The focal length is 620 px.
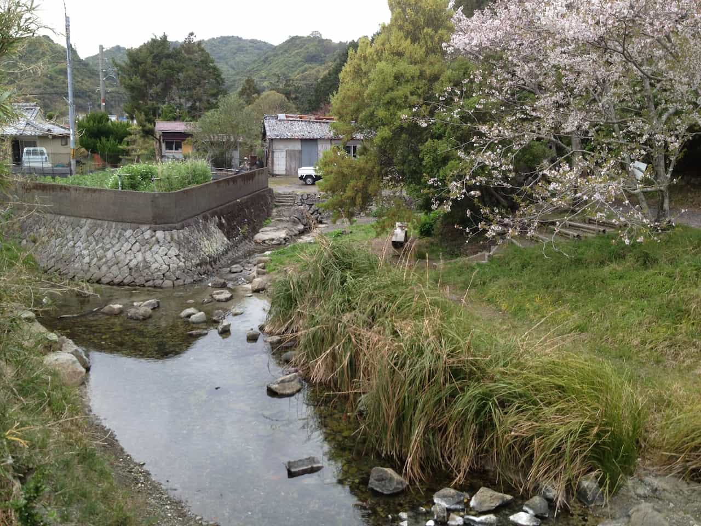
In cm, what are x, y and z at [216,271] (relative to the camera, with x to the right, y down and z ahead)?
(-436, 28, 2005)

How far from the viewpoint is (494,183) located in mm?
14922

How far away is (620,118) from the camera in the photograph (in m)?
15.2

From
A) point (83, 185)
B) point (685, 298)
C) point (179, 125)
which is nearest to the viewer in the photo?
point (685, 298)

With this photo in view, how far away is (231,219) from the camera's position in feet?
79.3

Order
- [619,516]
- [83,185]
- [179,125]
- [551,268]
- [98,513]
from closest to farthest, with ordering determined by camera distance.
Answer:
[98,513] < [619,516] < [551,268] < [83,185] < [179,125]

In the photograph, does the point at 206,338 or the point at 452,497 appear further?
the point at 206,338

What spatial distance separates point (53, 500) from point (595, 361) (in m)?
7.23

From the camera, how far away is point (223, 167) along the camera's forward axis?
128ft

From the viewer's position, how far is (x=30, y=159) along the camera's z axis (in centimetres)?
2947

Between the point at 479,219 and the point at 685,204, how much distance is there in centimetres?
579

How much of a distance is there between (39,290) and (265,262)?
14.3 metres

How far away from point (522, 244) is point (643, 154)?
3.96m

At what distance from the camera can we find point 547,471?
759 cm

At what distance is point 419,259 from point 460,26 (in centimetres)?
660

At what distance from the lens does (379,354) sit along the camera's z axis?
28.9 ft

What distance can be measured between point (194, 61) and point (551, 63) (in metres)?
46.9

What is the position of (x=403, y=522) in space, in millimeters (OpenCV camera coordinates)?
(625, 3042, 7203)

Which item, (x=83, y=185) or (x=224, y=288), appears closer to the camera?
(x=224, y=288)

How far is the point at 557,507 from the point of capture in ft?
23.9

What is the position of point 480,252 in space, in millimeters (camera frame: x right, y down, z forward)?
(3617, -282, 17109)

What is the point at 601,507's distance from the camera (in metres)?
7.25

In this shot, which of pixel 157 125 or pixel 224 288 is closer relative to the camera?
pixel 224 288
